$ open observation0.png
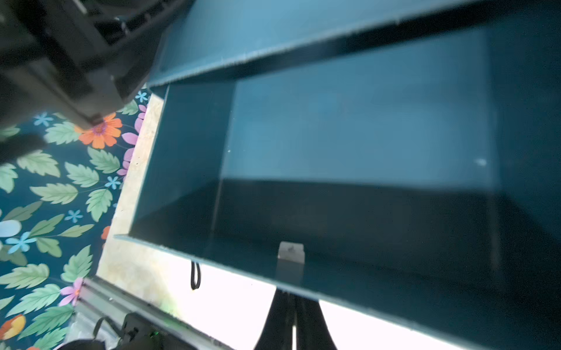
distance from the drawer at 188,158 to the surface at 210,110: 3.7 cm
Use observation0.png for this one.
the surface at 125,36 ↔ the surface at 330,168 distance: 11.9 cm
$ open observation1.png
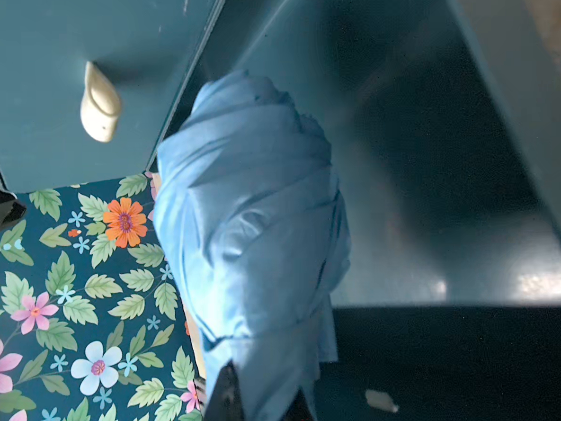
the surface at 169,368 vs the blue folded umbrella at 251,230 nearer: the blue folded umbrella at 251,230
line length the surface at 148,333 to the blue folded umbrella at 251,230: 69.2 cm
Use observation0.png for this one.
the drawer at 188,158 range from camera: 14.0 cm
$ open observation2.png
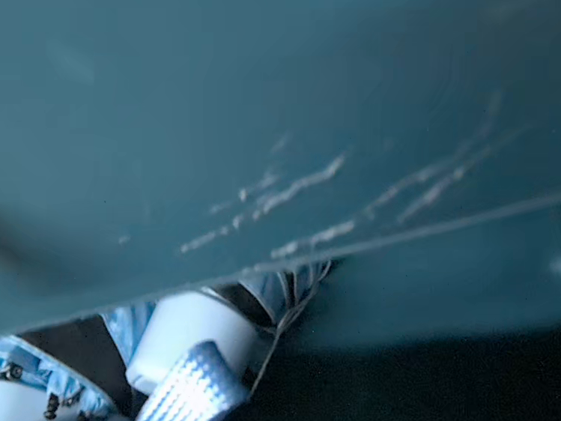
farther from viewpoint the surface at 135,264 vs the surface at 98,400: the surface at 98,400
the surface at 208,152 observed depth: 6.2 cm
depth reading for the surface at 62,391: 14.3 cm
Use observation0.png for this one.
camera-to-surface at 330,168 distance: 12.5 cm
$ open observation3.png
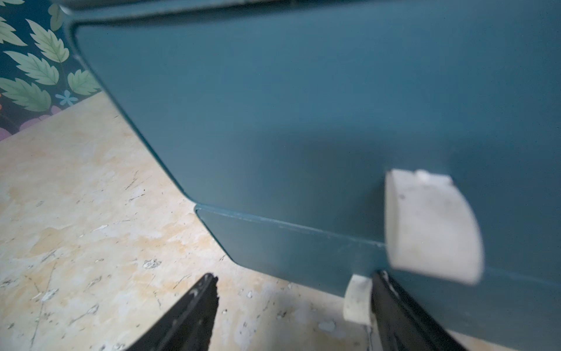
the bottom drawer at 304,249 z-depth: 10.2 cm
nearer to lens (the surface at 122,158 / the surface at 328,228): the surface at 328,228
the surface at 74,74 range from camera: 44.9 cm
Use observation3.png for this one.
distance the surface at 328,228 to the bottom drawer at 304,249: 2.5 cm
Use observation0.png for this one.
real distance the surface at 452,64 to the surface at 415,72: 1.7 cm
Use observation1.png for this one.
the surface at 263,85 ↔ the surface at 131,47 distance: 4.7 cm
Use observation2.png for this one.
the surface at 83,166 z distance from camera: 6.3 cm
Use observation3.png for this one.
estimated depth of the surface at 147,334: 6.7 cm
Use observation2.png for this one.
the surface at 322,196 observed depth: 6.6 cm
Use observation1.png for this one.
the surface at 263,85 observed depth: 9.5 cm
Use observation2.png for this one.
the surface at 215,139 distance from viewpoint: 6.0 cm
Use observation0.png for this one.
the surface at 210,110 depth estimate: 14.8 cm
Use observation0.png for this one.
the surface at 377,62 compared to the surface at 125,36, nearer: the surface at 125,36
